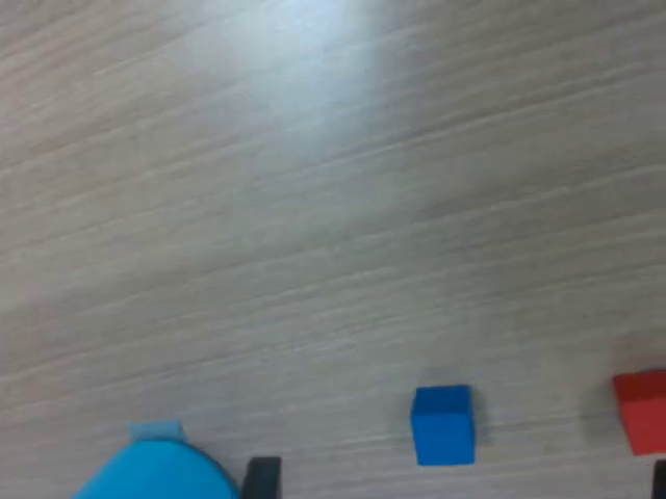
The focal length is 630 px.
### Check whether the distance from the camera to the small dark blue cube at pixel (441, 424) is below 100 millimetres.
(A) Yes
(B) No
B

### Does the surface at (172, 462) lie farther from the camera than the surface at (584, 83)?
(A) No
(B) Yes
B

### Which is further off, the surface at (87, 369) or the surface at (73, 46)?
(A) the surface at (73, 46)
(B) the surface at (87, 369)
B

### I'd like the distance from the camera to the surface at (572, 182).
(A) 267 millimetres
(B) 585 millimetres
A

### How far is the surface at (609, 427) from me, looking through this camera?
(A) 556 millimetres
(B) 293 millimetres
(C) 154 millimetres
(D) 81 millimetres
B

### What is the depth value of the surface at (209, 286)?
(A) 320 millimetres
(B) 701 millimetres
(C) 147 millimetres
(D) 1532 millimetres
A

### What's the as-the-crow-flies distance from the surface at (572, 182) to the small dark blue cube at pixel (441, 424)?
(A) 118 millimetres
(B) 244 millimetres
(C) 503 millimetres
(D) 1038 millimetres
A

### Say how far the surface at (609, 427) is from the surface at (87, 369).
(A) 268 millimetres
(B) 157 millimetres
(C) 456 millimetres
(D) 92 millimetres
A

